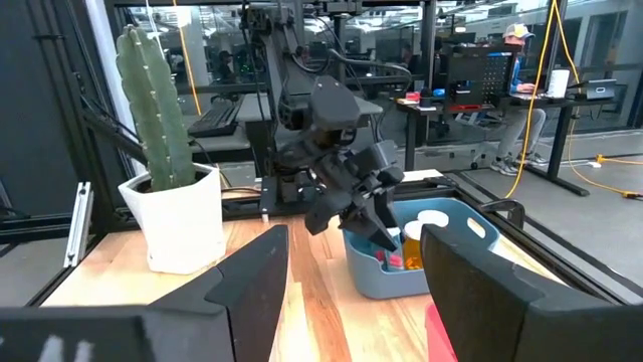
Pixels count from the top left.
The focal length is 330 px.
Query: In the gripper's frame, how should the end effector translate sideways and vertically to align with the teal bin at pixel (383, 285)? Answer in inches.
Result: right: 2.3; down: 8.5
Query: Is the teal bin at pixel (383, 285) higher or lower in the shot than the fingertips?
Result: lower
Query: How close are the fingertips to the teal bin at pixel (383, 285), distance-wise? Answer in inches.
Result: 13.2
